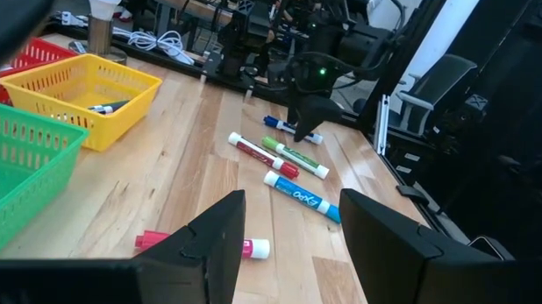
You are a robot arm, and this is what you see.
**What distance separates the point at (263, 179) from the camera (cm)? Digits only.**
40.2

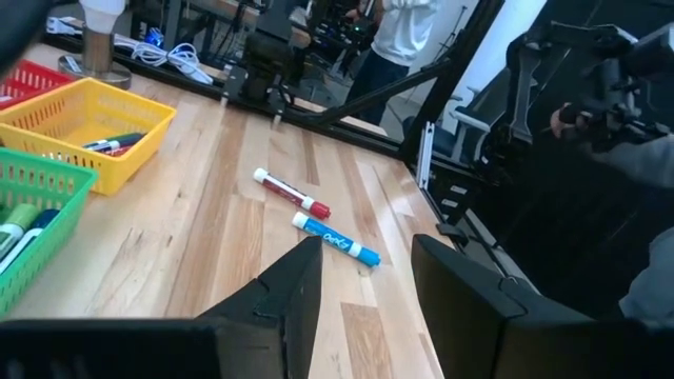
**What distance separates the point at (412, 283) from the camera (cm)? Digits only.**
44.4

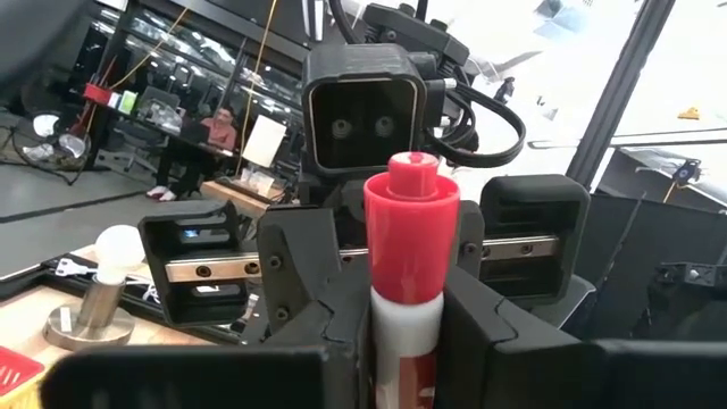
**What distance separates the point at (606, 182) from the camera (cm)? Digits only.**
426.6

